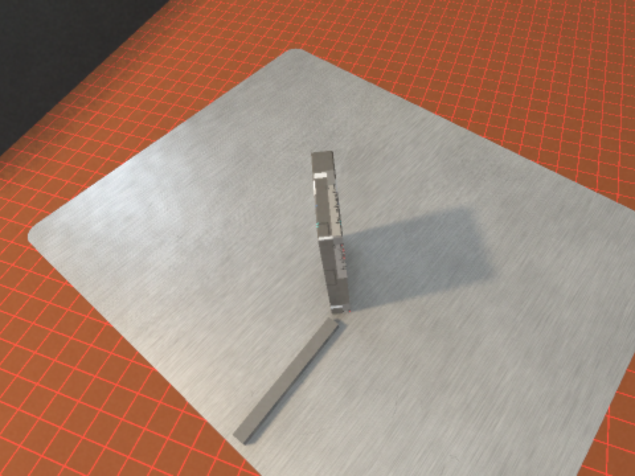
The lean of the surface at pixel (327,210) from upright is 90°.
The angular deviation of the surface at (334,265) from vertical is 0°.
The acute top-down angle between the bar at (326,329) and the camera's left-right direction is 51°.
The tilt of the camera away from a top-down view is 34°.
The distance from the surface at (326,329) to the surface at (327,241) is 8.2 centimetres.
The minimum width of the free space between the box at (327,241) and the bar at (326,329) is 0.4 centimetres.
